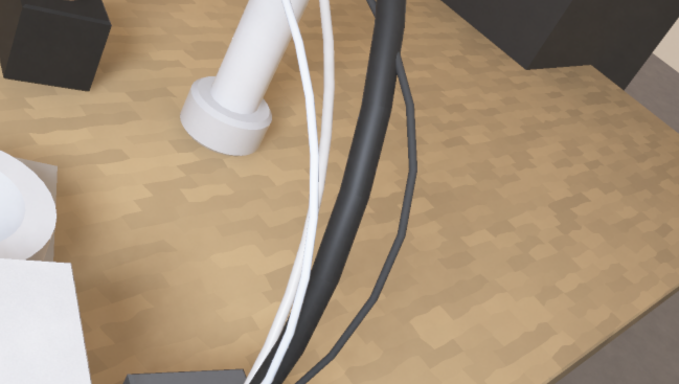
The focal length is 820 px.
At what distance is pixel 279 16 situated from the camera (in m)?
0.618

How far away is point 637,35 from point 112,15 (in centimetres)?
98.6

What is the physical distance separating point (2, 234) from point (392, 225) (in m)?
0.328

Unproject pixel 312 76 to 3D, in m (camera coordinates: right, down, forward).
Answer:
(-0.028, -0.119, 0.859)

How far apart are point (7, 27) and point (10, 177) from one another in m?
0.199

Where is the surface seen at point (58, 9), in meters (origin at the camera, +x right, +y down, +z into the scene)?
(-0.203, -0.131, 0.603)

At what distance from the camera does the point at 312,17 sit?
984 mm

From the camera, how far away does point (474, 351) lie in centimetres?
62.0

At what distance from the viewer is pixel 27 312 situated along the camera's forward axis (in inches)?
13.58

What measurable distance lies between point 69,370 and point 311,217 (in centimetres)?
12.1

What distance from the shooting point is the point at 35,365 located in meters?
0.326

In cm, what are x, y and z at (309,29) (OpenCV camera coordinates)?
(-3.5, -18.6, 95.1)

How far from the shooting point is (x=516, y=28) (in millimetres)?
1193

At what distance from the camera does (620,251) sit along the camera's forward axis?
868 millimetres

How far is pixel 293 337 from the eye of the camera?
1.023 feet

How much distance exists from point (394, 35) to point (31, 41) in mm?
396

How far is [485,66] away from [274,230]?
1.955ft

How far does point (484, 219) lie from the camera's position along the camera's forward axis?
31.03 inches
